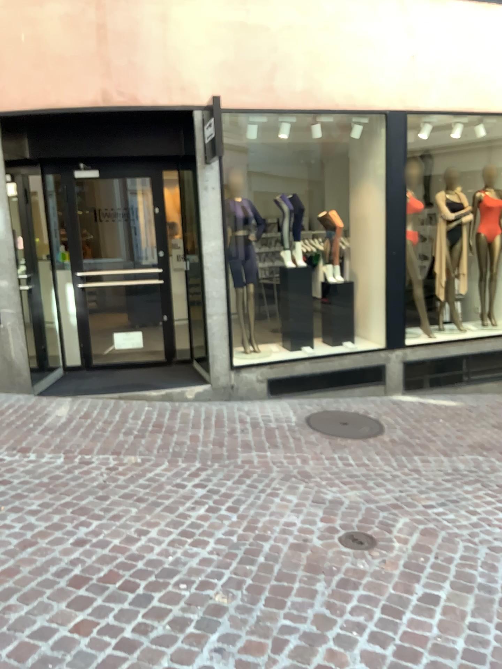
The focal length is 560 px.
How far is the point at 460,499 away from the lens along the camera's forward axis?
139 inches

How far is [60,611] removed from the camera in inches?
87.8

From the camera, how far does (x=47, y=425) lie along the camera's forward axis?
4.58 m

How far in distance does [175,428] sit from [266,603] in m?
2.58

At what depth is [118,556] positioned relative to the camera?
8.71 feet

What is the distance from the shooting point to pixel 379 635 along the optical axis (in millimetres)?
2156

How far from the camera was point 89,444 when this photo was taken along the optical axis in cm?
423

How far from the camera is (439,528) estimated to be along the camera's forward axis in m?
3.12

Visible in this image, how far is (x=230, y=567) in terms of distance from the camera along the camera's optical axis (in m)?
2.61

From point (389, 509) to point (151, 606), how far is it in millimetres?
1616

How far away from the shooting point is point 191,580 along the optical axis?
2.48m

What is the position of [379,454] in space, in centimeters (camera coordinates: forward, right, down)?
(439, 99, 95)

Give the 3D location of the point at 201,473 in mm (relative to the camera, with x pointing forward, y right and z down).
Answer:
(3811, -343, 951)

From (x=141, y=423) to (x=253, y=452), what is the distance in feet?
3.70

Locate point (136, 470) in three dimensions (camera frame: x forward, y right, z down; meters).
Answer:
(3.79, -0.78, 0.93)

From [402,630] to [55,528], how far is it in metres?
1.77
